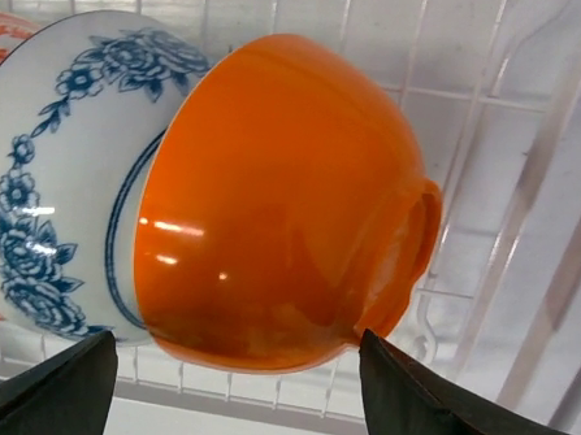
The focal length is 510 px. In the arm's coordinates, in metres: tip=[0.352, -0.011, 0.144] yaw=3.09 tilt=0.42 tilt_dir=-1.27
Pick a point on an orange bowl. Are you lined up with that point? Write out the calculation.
Orange bowl: pixel (268, 205)
Where the gripper would land: (234, 345)
Gap right in the picture ≈ 0.010 m
Gap up in the picture ≈ 0.044 m
Picture right, in the arm's axes = (cos(yaw), sin(yaw)) = (cos(3.09), sin(3.09)) = (-0.999, 0.052)
Picture up, in the arm's axes = (-sin(yaw), cos(yaw)) = (-0.052, -0.999)
Move = gap right × picture right + gap up × picture up = 0.010 × (-0.999, 0.052) + 0.044 × (-0.052, -0.999) = (-0.012, -0.043) m
New position = tip + move = (0.352, -0.011) + (-0.012, -0.043) = (0.340, -0.054) m
Length of the move = √((-0.012)² + (-0.043)²) = 0.045 m
Lined up (within 0.02 m)? 0.045 ≥ 0.02, so no
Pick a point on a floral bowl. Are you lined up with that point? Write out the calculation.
Floral bowl: pixel (48, 181)
Where the gripper would land: (234, 345)
Gap right in the picture ≈ -0.048 m
Gap up in the picture ≈ 0.048 m
Picture right, in the arm's axes = (cos(yaw), sin(yaw)) = (cos(3.09), sin(3.09)) = (-0.999, 0.052)
Picture up, in the arm's axes = (-sin(yaw), cos(yaw)) = (-0.052, -0.999)
Move = gap right × picture right + gap up × picture up = -0.048 × (-0.999, 0.052) + 0.048 × (-0.052, -0.999) = (0.045, -0.050) m
New position = tip + move = (0.352, -0.011) + (0.045, -0.050) = (0.397, -0.061) m
Length of the move = √(0.045² + (-0.050)²) = 0.067 m
Lined up (within 0.02 m)? 0.067 ≥ 0.02, so no
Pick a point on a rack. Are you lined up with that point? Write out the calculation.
Rack: pixel (555, 169)
Where the gripper would land: (234, 345)
Gap right in the picture ≈ 0.128 m
Gap up in the picture ≈ 0.022 m
Picture right, in the arm's axes = (cos(yaw), sin(yaw)) = (cos(3.09), sin(3.09)) = (-0.999, 0.052)
Picture up, in the arm's axes = (-sin(yaw), cos(yaw)) = (-0.052, -0.999)
Move = gap right × picture right + gap up × picture up = 0.128 × (-0.999, 0.052) + 0.022 × (-0.052, -0.999) = (-0.129, -0.015) m
New position = tip + move = (0.352, -0.011) + (-0.129, -0.015) = (0.223, -0.026) m
Length of the move = √((-0.129)² + (-0.015)²) = 0.130 m
Lined up (within 0.02 m)? 0.130 ≥ 0.02, so no
